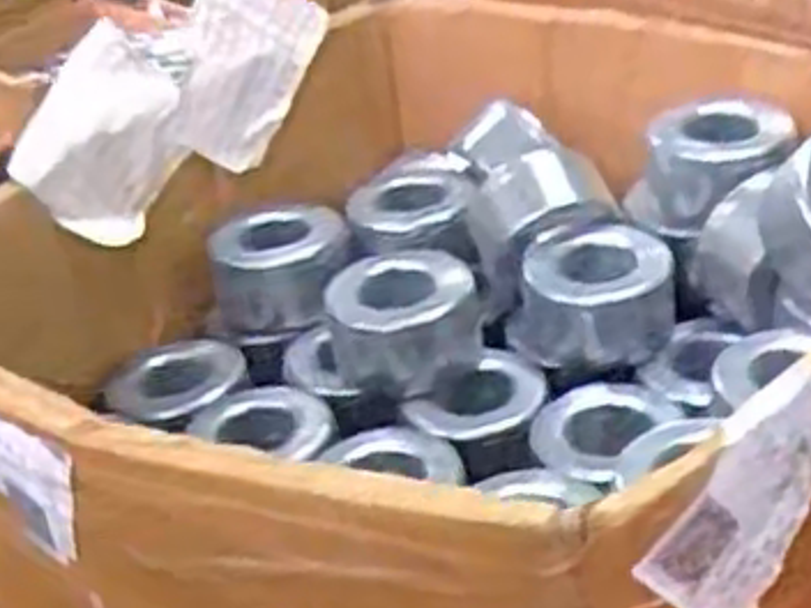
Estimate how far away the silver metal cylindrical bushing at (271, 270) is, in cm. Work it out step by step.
Edge pixels: (207, 255), (352, 255)
Physical span ≈ 6.7 cm
Span in pixels = 352 - 207 = 145 px
Focal length ≈ 1350 px
Depth = focal length * physical span / span in pixels = 1350 * 6.7 / 145 = 62.4 cm
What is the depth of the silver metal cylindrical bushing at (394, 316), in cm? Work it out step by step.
Edge pixels: (324, 323), (482, 323)
Physical span ≈ 6.7 cm
Span in pixels = 482 - 324 = 158 px
Depth = focal length * physical span / span in pixels = 1350 * 6.7 / 158 = 57.2 cm
